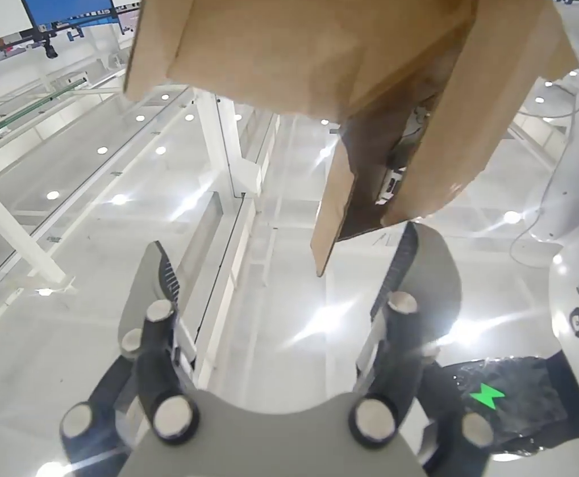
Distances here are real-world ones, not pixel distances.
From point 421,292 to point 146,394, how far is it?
0.085 meters

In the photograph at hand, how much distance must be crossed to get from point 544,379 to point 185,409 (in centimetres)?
59.5

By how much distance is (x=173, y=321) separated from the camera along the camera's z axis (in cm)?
8.7

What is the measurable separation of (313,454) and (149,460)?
3.4 cm

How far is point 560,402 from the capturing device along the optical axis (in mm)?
401

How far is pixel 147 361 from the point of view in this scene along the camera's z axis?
74mm

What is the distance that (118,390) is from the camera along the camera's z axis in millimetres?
73

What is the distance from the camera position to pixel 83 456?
60 mm

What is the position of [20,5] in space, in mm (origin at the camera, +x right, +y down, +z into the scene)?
(-2681, -2334, 2167)

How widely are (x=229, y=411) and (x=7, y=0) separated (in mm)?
4059

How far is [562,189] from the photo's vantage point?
448 millimetres

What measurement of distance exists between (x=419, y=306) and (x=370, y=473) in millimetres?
48

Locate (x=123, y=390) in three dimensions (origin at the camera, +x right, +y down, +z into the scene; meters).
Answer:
(-0.047, 0.044, 0.073)

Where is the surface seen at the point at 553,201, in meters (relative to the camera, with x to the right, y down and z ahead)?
(0.443, -0.061, 0.461)

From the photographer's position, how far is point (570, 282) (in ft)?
1.157

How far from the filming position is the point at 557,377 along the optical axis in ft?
1.358

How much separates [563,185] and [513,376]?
0.324m

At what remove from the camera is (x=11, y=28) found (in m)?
2.159
